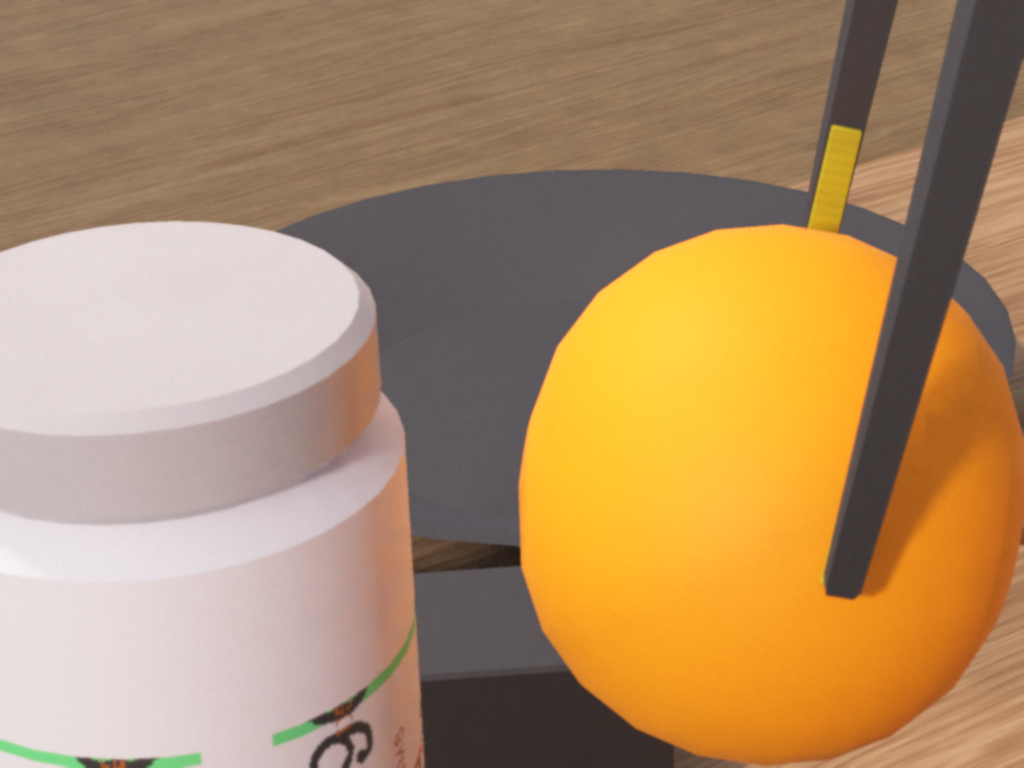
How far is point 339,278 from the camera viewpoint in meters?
0.337

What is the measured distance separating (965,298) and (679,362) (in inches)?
10.92

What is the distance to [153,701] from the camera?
318mm

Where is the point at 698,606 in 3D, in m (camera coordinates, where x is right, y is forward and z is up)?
(0.024, 0.342, -0.029)

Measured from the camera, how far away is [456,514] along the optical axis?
21.88 inches

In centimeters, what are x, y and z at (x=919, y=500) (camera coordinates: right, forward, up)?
(5.2, 34.1, -1.5)

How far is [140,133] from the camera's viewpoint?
10.848ft

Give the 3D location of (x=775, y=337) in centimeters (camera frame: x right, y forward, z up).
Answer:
(3.4, 34.4, 0.6)

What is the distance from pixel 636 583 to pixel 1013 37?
0.091 metres

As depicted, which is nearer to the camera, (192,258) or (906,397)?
(906,397)

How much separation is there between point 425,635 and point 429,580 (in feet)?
0.062

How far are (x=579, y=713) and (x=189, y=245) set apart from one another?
147mm

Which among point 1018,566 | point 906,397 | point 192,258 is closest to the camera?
point 906,397

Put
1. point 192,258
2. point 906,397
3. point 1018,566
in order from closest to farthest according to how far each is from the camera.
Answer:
point 906,397
point 192,258
point 1018,566

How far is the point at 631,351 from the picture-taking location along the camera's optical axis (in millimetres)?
351

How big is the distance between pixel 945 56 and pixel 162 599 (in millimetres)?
111

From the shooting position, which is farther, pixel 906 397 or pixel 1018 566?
pixel 1018 566

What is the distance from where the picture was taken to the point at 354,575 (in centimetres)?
32.6

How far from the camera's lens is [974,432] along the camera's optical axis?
34.7 centimetres

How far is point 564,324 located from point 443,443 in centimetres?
6.6

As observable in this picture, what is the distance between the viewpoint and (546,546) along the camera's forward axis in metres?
0.358

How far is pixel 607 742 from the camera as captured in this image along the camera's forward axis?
46.5cm

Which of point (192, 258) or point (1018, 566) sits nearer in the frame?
point (192, 258)
